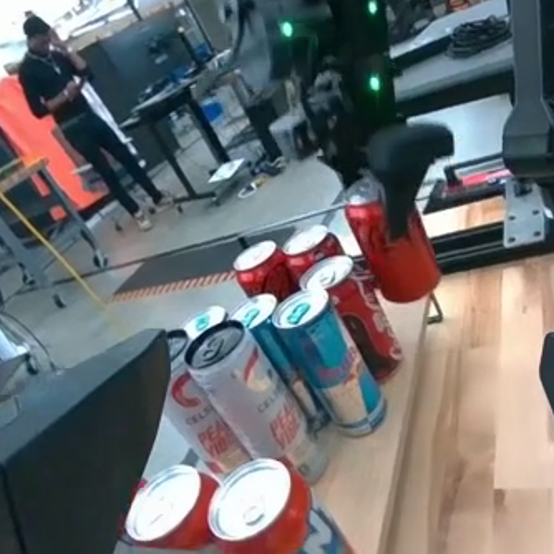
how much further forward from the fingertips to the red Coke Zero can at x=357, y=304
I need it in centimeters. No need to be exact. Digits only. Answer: 35
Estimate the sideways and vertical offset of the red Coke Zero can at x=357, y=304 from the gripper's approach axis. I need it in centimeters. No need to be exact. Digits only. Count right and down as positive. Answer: 3, 15
